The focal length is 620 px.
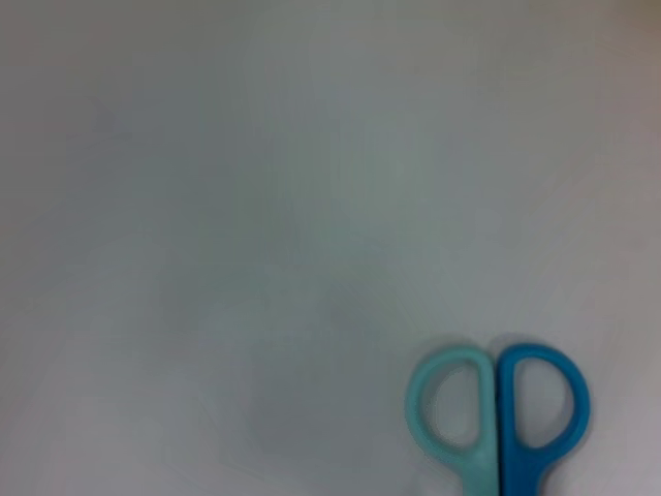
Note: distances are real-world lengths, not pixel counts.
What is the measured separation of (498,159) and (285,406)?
0.10m

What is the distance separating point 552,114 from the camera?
19.2 centimetres

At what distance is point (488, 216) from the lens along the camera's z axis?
0.629ft

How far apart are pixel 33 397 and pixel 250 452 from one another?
7.1 cm

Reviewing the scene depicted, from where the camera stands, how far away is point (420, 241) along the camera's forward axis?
0.19m

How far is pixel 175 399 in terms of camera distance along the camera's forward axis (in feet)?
0.64

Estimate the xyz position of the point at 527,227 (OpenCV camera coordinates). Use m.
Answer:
(0.058, -0.007, 0.191)

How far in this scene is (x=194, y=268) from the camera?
19.7 cm

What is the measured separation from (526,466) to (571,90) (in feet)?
0.37

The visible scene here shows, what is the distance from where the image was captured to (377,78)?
0.640ft

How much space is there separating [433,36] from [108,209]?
0.12 meters

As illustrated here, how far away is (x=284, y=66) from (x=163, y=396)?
0.360 feet

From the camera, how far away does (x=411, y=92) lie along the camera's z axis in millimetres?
194

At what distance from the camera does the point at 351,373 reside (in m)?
0.19

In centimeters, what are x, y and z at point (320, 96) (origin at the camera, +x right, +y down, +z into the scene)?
(-0.5, -4.8, 19.6)

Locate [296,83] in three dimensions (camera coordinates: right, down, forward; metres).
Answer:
(-0.013, -0.052, 0.197)

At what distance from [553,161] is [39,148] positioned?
160 mm

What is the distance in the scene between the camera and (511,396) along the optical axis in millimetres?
186
